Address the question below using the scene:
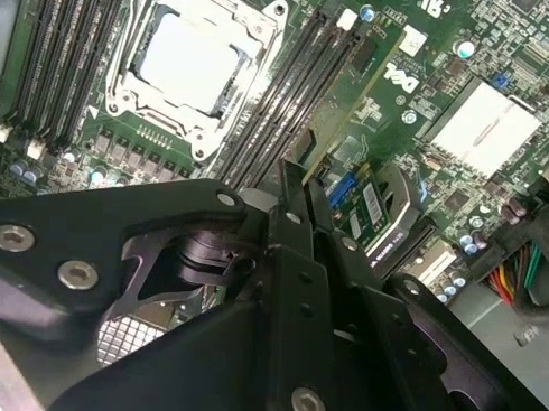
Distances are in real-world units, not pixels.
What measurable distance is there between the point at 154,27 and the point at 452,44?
15.4cm

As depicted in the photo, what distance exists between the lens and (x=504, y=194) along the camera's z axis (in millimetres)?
278

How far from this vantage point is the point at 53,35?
0.233 meters

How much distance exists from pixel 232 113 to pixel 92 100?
8.2cm

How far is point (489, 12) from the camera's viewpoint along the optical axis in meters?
0.225

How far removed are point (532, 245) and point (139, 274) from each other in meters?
0.248

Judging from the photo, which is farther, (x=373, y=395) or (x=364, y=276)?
(x=364, y=276)

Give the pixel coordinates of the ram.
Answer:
[354,92]

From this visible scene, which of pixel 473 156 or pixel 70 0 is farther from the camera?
pixel 473 156

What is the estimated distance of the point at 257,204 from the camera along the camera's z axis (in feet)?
0.454

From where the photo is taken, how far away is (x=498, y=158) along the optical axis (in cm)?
25.3

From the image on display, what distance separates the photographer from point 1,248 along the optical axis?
2.73 inches

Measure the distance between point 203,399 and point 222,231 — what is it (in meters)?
0.058

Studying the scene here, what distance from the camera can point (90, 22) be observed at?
23.0 cm

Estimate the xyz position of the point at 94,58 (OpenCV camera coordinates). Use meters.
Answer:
(-0.097, -0.079, 0.238)

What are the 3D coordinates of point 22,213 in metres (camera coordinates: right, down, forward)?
(-0.045, 0.001, 0.078)

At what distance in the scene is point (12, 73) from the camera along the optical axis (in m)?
0.246

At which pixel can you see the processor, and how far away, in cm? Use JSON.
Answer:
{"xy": [186, 57], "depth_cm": 23.3}

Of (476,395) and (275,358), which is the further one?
(476,395)
